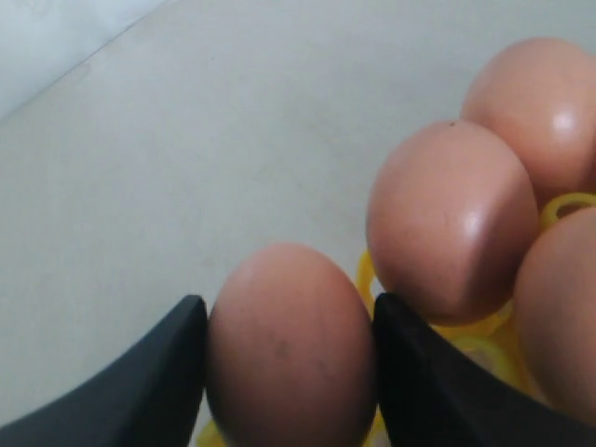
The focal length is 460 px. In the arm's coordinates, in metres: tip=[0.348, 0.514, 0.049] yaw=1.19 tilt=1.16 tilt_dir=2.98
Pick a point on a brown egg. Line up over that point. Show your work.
Brown egg: at (291, 344)
Spot straight below the gripper: (294, 327)
Gap right in the picture ≈ 0.009 m
Gap up in the picture ≈ -0.016 m
Picture right, in the arm's axes = (cos(yaw), sin(yaw)) = (cos(1.19), sin(1.19)) = (0.372, 0.928)
Picture up, in the arm's axes = (-sin(yaw), cos(yaw)) = (-0.928, 0.372)
Move = gap right × picture right + gap up × picture up = 0.009 × (0.372, 0.928) + (-0.016) × (-0.928, 0.372) = (0.018, 0.002) m
Target = tip + move = (0.348, 0.514) + (0.018, 0.002) = (0.366, 0.516) m
Length of the move = √(0.018² + 0.002²) = 0.018 m
Already lined up (within 0.02 m)? 0.018 < 0.02, so yes
